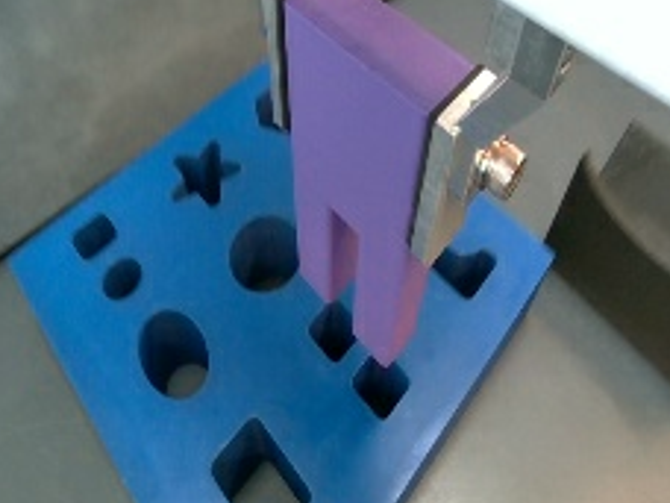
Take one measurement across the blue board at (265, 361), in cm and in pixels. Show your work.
Actual span ≈ 23.8 cm
Opposite edges: (55, 226), (423, 462)
Apparent span = √((423 - 55)² + (462 - 226)²) = 437 px
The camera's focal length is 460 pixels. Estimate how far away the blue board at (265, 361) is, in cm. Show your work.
Distance from the camera = focal length × actual span / apparent span = 460 × 23.8 / 437 = 25.1 cm
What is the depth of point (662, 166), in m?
0.33
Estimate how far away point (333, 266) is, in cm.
19.3
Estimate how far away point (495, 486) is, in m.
0.26
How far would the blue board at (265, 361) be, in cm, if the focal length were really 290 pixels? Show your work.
Distance from the camera = focal length × actual span / apparent span = 290 × 23.8 / 437 = 15.8 cm
